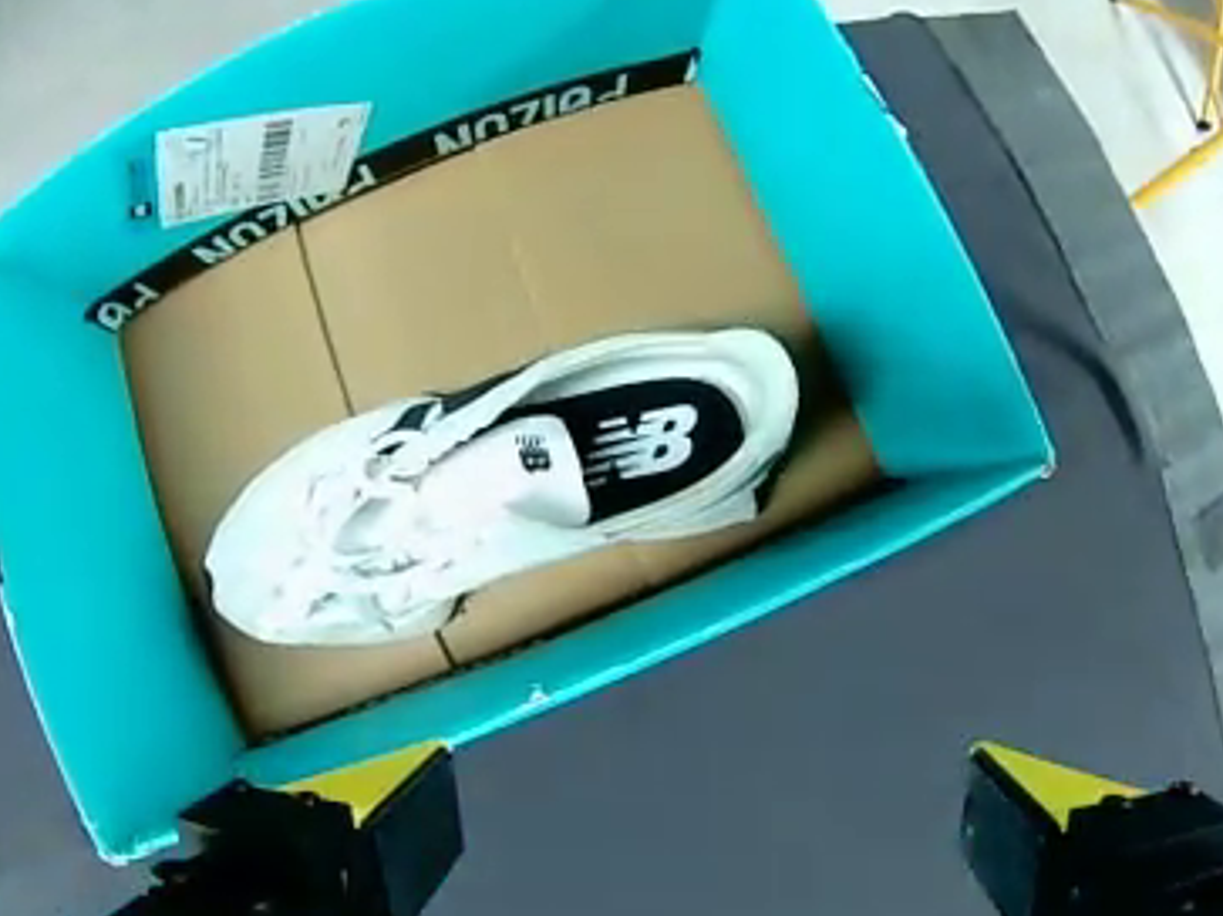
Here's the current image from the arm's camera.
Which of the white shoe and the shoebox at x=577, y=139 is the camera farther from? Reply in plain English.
That would be the shoebox.

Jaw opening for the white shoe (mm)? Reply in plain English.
Maybe 74 mm.

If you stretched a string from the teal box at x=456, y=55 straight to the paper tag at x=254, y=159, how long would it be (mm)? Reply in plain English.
I get 111 mm.

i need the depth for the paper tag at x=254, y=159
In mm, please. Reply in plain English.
About 261 mm from the camera.

